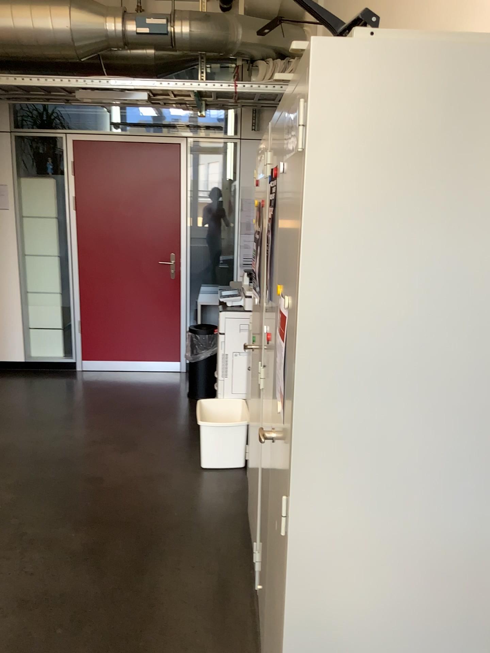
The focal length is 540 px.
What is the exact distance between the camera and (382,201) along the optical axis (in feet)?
3.30

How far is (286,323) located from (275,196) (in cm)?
58

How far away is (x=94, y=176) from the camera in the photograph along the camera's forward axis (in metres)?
4.82

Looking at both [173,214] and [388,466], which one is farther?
[173,214]

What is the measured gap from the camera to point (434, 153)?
3.25 feet

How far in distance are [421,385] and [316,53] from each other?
658mm

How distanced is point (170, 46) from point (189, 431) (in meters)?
2.66

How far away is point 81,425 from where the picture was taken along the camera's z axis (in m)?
3.91

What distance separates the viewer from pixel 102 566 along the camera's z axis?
2.43m

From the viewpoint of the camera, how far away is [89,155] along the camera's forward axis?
478 centimetres

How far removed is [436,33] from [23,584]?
2467mm

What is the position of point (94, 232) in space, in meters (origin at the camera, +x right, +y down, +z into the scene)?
(-1.35, -0.79, 4.90)

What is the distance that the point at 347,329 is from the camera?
106 centimetres

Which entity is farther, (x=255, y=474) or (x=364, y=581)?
(x=255, y=474)

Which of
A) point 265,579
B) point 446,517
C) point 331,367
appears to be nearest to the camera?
point 331,367

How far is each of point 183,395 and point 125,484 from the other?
1437mm

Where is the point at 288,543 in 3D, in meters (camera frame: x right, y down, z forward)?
(0.09, 0.48, 1.16)

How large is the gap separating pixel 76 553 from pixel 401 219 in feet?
7.33

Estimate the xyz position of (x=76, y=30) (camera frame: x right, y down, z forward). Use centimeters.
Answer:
(-106, -182, 342)

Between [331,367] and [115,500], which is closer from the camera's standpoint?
[331,367]

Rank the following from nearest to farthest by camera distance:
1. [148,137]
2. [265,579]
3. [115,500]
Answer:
1. [265,579]
2. [115,500]
3. [148,137]

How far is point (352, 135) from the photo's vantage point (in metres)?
0.98

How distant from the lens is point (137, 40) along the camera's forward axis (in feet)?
11.7
